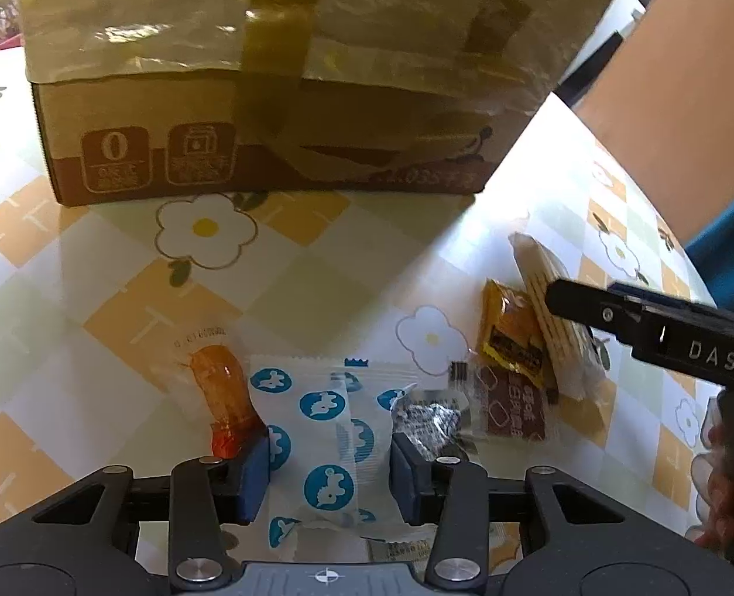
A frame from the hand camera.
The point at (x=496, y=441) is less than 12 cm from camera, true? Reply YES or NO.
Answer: NO
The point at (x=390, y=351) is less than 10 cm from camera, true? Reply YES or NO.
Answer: NO
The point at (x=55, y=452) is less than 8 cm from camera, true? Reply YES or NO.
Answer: NO
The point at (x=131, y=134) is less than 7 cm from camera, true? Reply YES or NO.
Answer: NO
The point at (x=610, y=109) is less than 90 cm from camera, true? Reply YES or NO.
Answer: YES
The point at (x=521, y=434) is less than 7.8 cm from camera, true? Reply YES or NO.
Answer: NO
